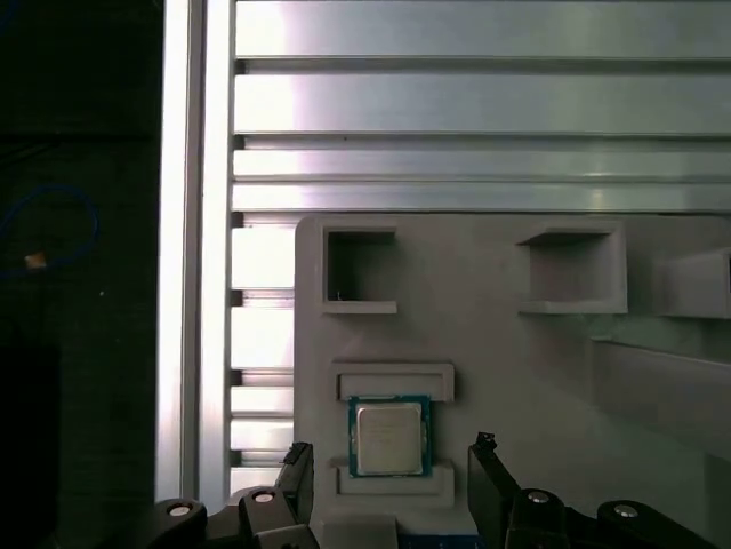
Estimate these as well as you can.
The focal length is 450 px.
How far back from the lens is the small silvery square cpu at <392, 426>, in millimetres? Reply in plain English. From the viewpoint of this photo, the small silvery square cpu at <392, 426> is 205 millimetres away.
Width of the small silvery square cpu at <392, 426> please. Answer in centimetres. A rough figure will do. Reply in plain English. The estimated width of the small silvery square cpu at <392, 426> is 4 centimetres.
